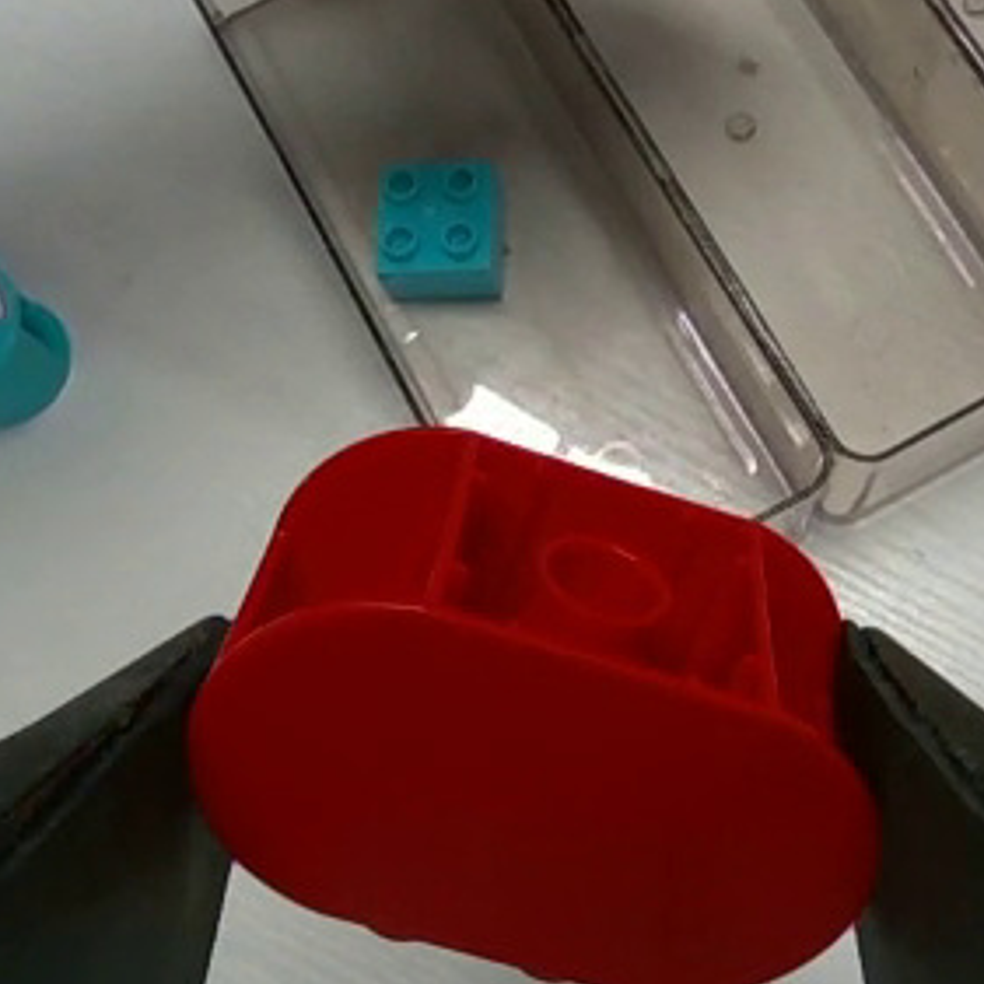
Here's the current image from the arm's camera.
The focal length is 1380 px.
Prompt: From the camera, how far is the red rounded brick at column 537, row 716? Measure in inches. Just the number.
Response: 4.6

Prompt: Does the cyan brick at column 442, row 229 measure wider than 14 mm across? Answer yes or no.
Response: yes

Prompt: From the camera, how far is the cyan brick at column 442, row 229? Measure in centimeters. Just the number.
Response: 36.4

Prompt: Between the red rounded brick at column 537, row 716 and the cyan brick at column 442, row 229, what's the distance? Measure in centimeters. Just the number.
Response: 26.6

